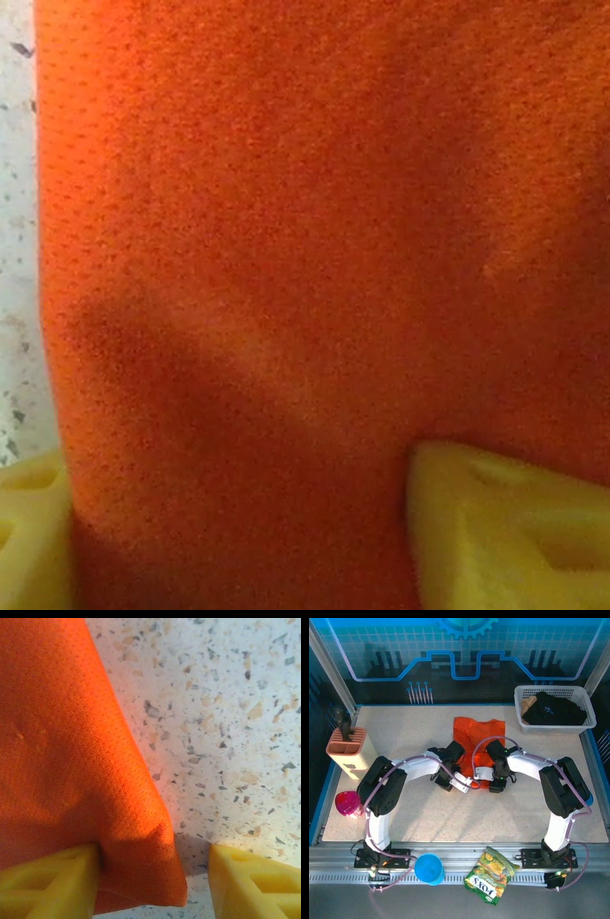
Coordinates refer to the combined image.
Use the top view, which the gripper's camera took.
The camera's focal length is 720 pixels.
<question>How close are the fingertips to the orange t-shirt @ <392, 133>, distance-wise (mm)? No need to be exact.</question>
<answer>around 48 millimetres</answer>
